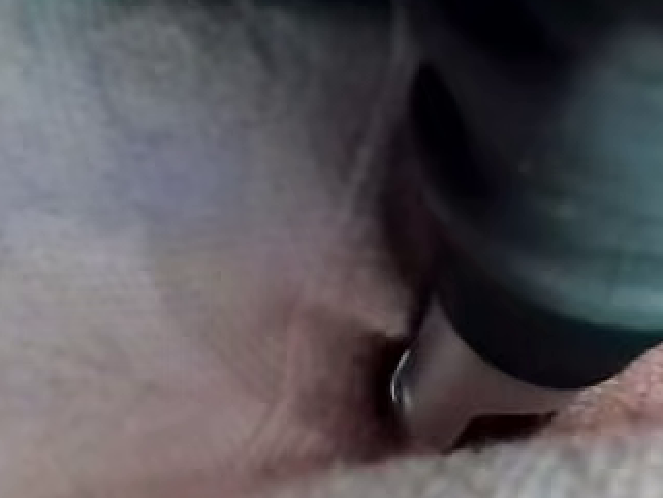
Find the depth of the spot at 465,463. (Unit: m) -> ~0.078 meters
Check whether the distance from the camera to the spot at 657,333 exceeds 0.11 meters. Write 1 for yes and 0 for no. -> 0
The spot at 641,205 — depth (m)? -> ~0.058 meters
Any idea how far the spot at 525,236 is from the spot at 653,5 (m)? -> ~0.027 meters
